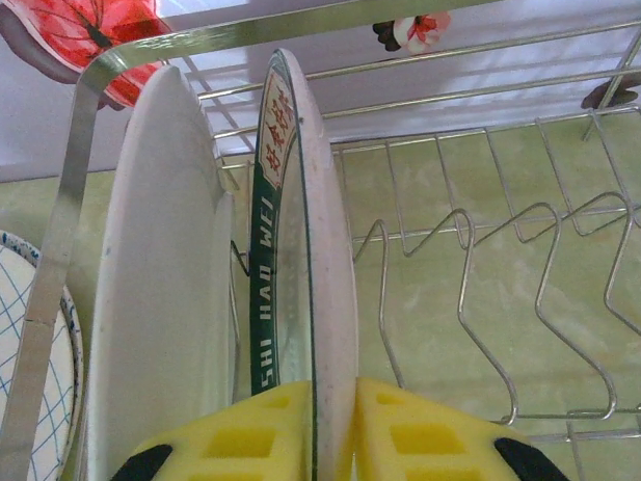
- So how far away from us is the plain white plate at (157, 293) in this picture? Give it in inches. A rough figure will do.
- Approx. 4 in
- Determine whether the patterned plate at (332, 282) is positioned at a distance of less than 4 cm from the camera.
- Nope
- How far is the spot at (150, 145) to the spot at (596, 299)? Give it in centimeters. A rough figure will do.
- Approx. 24 cm
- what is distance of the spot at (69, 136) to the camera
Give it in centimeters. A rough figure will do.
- Approx. 18 cm
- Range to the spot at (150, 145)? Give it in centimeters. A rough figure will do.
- Approx. 9 cm
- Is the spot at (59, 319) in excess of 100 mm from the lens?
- Yep
